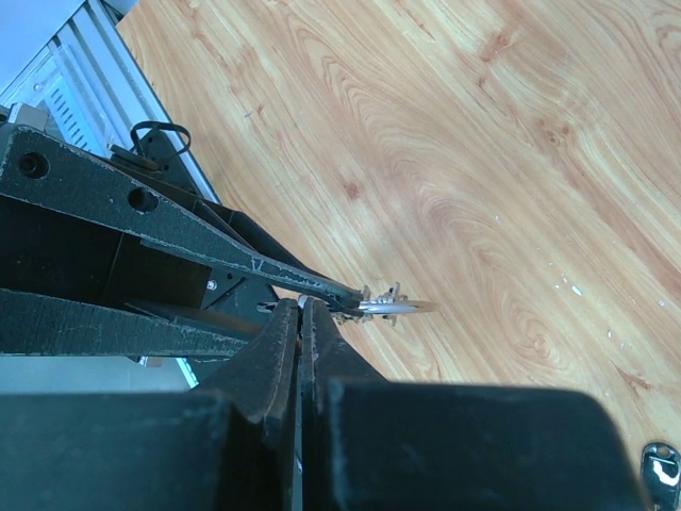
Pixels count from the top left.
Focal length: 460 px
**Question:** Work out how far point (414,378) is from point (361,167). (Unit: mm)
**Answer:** 191

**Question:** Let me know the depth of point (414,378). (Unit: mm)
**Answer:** 396

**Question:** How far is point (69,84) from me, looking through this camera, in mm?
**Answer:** 529

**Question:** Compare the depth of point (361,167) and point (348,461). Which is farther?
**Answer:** point (361,167)

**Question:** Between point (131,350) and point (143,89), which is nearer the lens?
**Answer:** point (131,350)

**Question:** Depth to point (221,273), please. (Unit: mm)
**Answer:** 444

